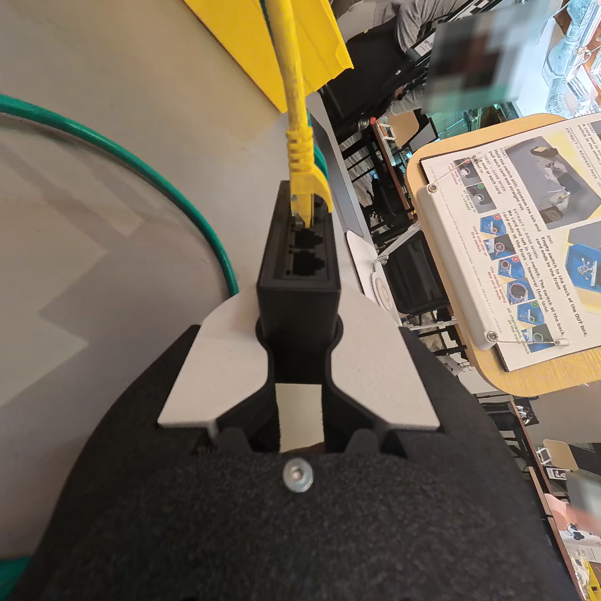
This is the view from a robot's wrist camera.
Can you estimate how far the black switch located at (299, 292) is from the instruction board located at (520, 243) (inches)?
Roughly 14.5 inches.
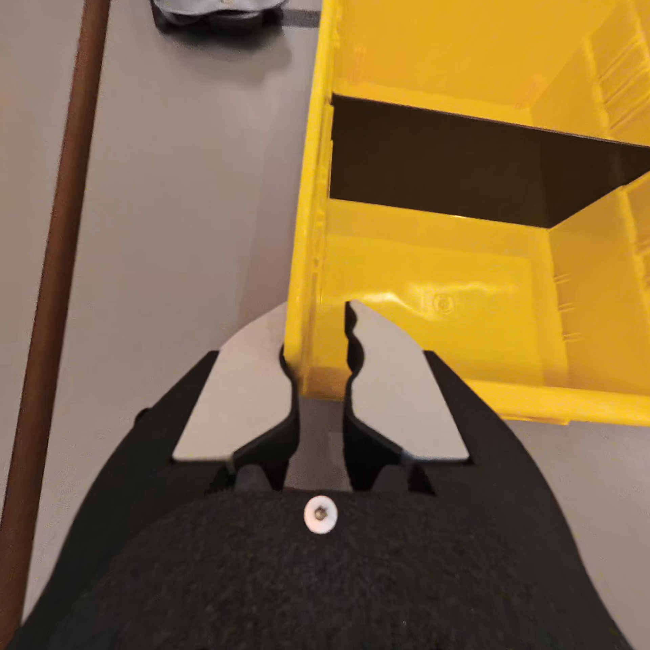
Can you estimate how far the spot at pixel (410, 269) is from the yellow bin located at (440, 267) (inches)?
Roughly 1.0 inches.
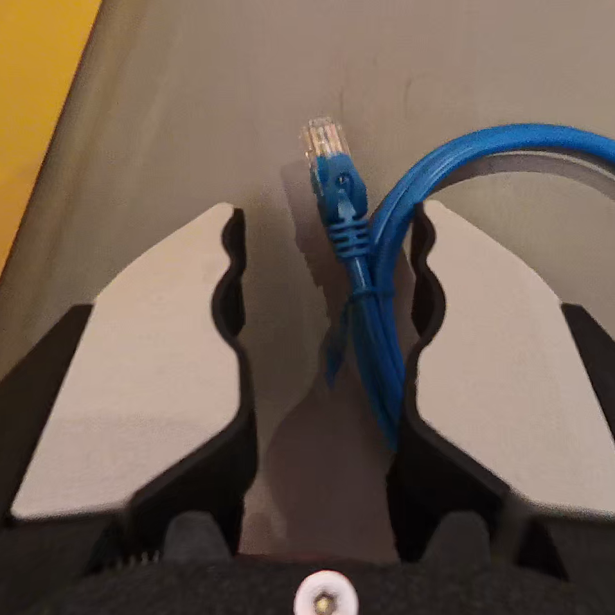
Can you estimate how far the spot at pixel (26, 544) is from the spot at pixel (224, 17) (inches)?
Roughly 6.2 inches.
